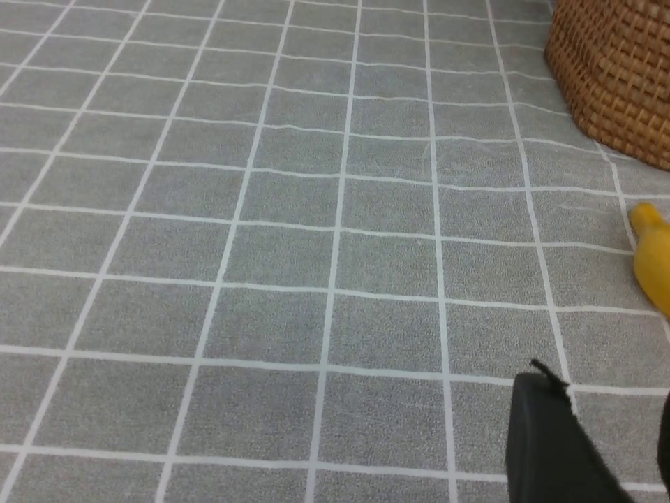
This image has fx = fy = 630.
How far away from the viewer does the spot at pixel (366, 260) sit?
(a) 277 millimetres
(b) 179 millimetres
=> a
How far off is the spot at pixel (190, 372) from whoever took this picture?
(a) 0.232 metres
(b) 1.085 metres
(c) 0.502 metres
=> a
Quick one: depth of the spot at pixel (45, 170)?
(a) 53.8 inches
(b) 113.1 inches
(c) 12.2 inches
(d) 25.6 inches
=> c
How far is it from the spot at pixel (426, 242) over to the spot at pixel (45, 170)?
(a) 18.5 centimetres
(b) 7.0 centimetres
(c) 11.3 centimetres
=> a
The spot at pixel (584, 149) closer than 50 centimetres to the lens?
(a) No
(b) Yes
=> b
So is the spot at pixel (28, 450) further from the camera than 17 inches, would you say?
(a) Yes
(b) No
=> b
